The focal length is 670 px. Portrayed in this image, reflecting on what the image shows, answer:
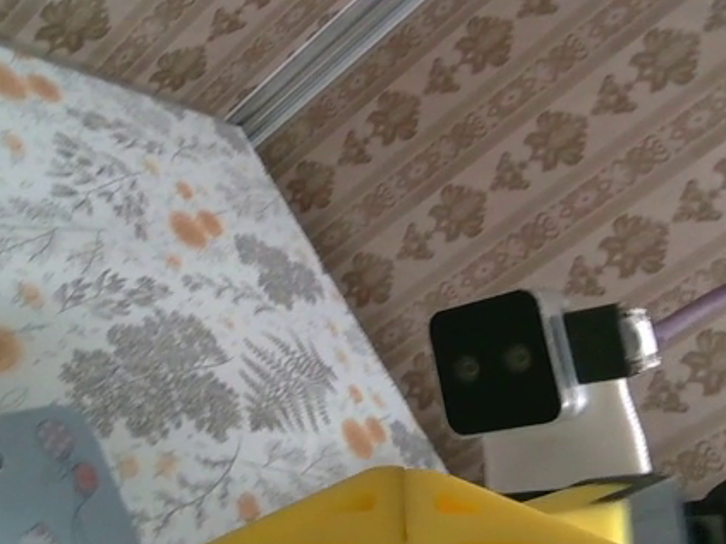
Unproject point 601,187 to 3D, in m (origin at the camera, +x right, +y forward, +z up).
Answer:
(0.253, 0.694, 0.089)

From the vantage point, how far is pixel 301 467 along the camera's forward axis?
51.6 centimetres

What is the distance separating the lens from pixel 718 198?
646 mm

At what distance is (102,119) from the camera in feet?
1.93

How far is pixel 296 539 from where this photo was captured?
0.07m

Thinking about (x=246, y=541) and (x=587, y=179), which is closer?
(x=246, y=541)

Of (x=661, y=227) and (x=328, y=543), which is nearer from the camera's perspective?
(x=328, y=543)

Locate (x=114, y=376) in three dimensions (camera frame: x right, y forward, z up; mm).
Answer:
(-154, 422, -65)

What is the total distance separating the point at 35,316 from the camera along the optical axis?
400 millimetres

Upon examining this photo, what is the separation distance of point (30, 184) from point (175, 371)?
6.38 inches

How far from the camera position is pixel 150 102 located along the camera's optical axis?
0.68 metres

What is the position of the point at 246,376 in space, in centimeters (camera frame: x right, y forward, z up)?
(-9.1, 53.2, -8.2)

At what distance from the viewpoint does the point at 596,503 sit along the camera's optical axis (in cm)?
12.8

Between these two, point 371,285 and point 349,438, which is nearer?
point 349,438

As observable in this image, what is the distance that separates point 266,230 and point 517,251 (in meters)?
0.27

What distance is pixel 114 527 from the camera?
0.27m

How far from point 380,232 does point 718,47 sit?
1.347ft

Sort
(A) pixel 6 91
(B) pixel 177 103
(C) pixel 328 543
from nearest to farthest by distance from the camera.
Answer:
(C) pixel 328 543 < (A) pixel 6 91 < (B) pixel 177 103

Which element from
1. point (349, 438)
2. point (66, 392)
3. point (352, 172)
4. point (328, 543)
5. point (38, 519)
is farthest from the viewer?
point (352, 172)

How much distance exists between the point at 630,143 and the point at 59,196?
1.773 ft

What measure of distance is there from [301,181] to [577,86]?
35.1 centimetres

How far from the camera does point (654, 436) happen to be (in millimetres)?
668

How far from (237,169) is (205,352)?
295 millimetres
